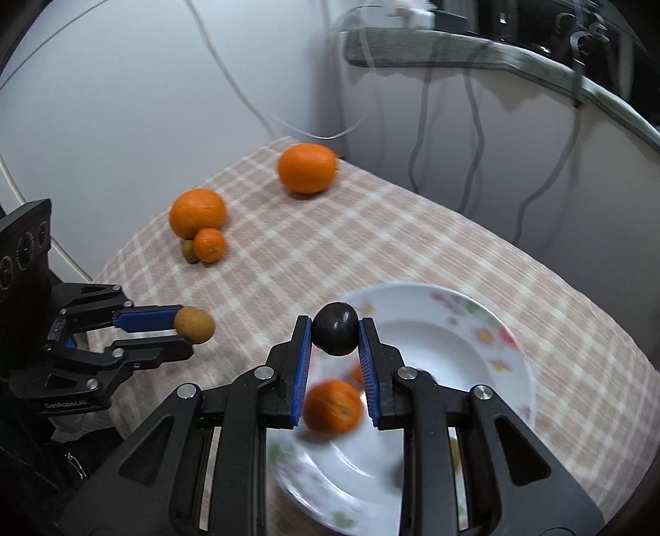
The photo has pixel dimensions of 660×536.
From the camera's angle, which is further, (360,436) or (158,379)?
(158,379)

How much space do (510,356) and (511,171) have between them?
324mm

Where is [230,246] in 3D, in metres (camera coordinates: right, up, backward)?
(-0.117, 0.017, -0.277)

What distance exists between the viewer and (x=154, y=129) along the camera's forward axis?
0.907 ft

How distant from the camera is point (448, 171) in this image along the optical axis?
0.419 meters

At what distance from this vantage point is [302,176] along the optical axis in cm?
28.3

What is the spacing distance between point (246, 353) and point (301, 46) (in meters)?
0.509

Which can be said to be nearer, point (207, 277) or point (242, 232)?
point (207, 277)

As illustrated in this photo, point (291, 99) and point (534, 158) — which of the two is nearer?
point (534, 158)

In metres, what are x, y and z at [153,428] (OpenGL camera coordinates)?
(-0.049, -0.046, -0.045)

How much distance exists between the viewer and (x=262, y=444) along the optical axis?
5.3 cm

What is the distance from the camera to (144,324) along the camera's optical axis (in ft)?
0.452

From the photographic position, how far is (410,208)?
0.274 meters

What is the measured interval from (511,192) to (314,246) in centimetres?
34.4

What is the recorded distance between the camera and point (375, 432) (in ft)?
0.465

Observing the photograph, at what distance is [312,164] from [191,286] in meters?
0.192

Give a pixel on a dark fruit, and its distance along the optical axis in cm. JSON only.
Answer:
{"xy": [335, 328], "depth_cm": 11.1}

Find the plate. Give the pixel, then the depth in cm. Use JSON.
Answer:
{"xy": [524, 371], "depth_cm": 12.1}

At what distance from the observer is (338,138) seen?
1.826ft
